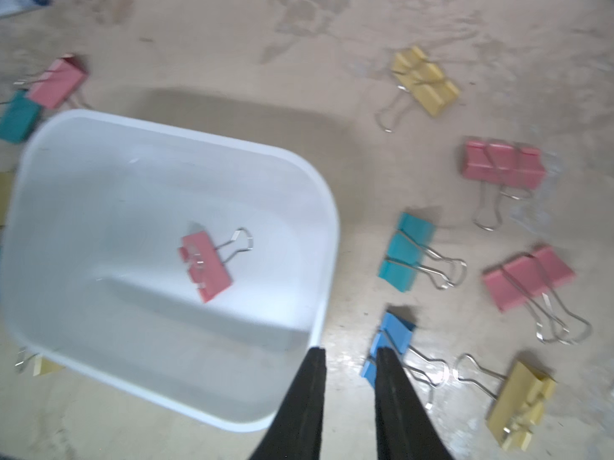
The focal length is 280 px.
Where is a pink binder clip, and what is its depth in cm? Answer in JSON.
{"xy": [207, 271], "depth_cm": 24.6}
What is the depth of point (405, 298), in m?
0.223
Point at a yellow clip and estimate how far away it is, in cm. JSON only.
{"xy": [519, 408], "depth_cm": 19.8}
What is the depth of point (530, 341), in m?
0.207
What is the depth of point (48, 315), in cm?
21.6
